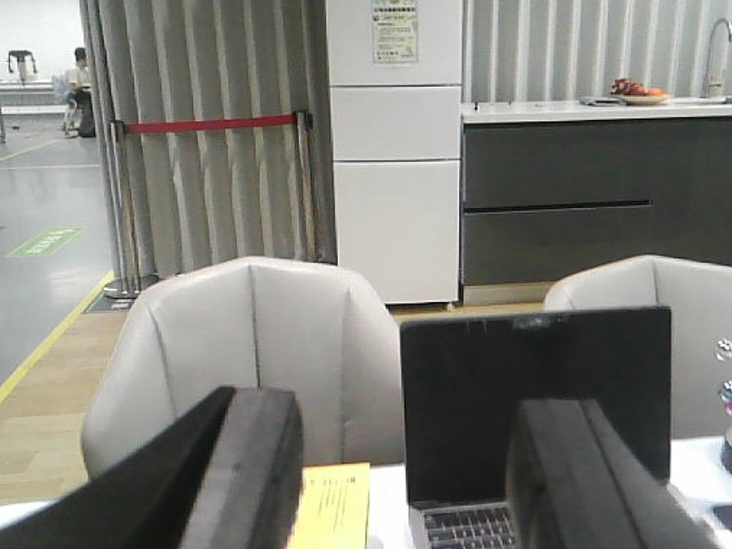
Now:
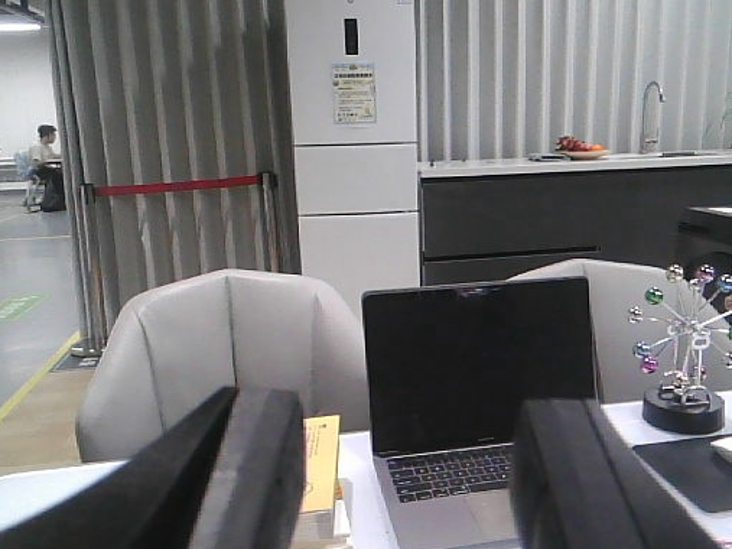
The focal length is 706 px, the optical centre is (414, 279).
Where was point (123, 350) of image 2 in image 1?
[134, 351]
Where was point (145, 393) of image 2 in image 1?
[158, 398]
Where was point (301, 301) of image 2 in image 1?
[330, 296]
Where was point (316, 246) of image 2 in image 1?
[352, 195]
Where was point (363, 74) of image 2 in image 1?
[405, 8]
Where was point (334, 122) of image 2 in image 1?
[373, 60]
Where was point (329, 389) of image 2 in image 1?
[360, 398]
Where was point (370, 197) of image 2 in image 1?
[409, 143]
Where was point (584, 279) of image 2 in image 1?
[666, 307]
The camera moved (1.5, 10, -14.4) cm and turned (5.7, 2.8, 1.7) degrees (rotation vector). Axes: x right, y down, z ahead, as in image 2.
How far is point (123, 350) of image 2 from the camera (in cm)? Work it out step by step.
Same point in image 1: (134, 351)
Lens distortion: small
With the camera's turn undone = (134, 351) rotated by (-5.7, -2.8, -1.7) degrees = (92, 434)
Parallax in y = 434 - 350 = 84 px
Pixels from centre = 434 - 279 = 155 px
Depth = (focal length * move down - pixels from centre * move ahead) / parallax = (706 * 10 - 155 * (-14.4)) / 84 = (7060 - (-2232)) / 84 = 9292 / 84 = 110.6 cm
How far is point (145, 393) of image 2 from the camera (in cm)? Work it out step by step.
Same point in image 1: (158, 398)
Lens distortion: small
With the camera's turn undone = (158, 398) rotated by (-5.7, -2.8, -1.7) degrees = (117, 483)
Parallax in y = 483 - 393 = 90 px
Pixels from centre = 483 - 279 = 204 px
Depth = (focal length * move down - pixels from centre * move ahead) / parallax = (706 * 10 - 204 * (-14.4)) / 90 = (7060 - (-2937.6)) / 90 = 9997.6 / 90 = 111.1 cm
